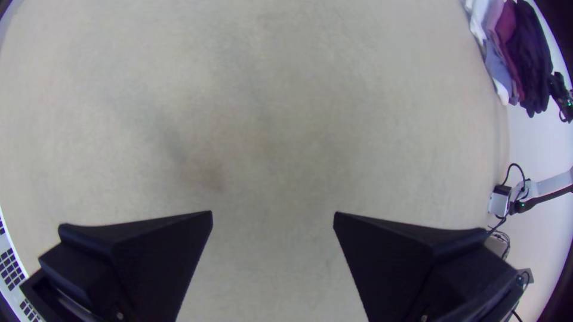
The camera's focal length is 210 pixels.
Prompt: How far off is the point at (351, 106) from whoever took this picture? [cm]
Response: 15.8 cm from the camera.

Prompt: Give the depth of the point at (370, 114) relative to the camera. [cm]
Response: Roughly 16.3 cm.

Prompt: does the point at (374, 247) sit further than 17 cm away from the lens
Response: No

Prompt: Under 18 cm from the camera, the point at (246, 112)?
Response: Yes

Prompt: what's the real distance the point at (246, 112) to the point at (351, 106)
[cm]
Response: My estimate is 8.7 cm.

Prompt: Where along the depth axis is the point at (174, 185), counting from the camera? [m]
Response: Estimated at 0.136 m.

